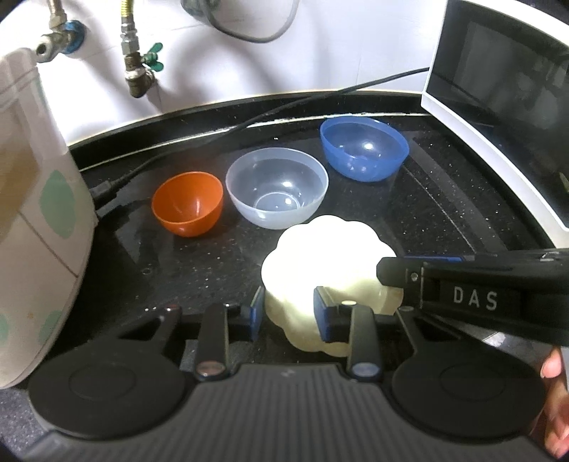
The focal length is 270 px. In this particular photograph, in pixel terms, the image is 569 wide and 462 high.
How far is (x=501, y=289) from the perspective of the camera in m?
0.059

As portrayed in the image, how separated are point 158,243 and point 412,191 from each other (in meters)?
0.279

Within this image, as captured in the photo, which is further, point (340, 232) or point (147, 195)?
point (147, 195)

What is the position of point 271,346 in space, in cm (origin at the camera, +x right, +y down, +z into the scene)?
(-1.1, 8.4, 17.3)

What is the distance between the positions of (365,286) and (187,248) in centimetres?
15.2

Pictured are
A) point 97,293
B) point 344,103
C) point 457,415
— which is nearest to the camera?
point 457,415

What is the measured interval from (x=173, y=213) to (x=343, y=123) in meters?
0.223

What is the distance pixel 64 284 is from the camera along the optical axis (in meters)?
0.143

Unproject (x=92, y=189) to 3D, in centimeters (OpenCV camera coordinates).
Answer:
(-21.7, -4.2, 23.6)

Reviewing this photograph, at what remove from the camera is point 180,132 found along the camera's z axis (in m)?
0.338

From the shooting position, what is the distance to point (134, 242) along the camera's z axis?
8.80 inches

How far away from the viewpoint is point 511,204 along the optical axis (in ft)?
0.955

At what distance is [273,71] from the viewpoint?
0.331 metres

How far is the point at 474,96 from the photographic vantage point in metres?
0.279

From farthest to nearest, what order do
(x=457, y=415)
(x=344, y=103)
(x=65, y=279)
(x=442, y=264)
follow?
1. (x=344, y=103)
2. (x=65, y=279)
3. (x=442, y=264)
4. (x=457, y=415)

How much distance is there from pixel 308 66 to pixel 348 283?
324 millimetres

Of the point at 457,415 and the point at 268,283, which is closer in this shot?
the point at 457,415

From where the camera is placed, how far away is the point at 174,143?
0.341m

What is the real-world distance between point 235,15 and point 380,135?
24.3 centimetres

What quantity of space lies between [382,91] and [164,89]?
1.153 ft

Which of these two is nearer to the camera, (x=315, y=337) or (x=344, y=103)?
(x=315, y=337)

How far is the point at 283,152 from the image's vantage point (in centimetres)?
26.0

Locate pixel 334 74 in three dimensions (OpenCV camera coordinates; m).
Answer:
(0.074, -0.238, 0.358)
